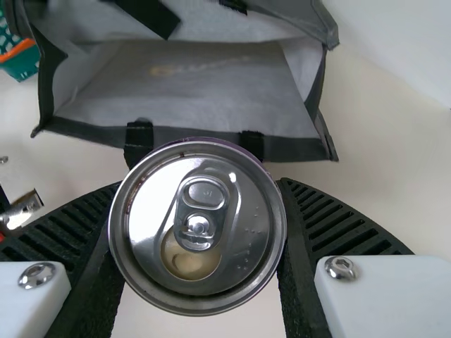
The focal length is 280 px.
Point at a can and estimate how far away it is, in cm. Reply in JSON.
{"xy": [198, 218], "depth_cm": 8.2}
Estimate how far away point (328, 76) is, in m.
0.478
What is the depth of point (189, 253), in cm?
8.4
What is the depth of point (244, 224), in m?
0.085
